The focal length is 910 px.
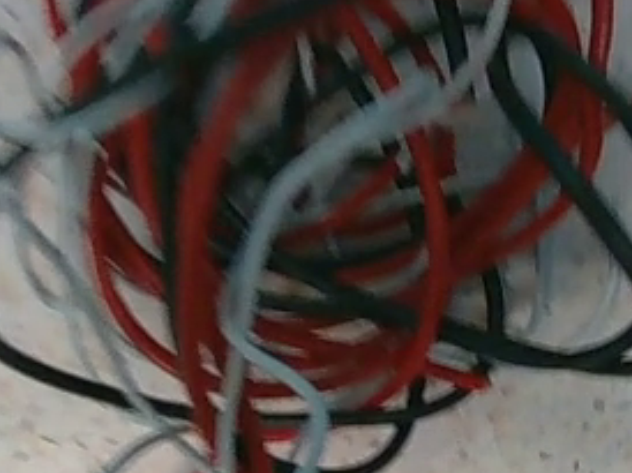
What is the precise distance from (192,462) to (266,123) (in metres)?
0.07

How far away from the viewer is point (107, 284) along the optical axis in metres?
0.18

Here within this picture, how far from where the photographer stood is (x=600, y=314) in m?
0.17

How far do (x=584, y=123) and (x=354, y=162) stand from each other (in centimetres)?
4.6

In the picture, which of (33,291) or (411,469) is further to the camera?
(33,291)

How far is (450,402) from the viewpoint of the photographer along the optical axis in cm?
16.8

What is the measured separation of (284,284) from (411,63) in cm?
4.6

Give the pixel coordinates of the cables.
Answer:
(326,158)

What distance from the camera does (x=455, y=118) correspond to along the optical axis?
17.6cm

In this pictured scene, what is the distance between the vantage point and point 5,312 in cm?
19.4

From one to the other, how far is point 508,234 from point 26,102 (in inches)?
4.13

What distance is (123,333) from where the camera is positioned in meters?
0.17

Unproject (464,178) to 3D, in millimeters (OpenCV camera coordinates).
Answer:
(29, -11, 175)

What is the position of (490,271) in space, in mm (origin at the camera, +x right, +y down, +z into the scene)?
(32, 7, 168)

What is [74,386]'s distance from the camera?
0.584ft

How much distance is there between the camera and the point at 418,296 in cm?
16.0
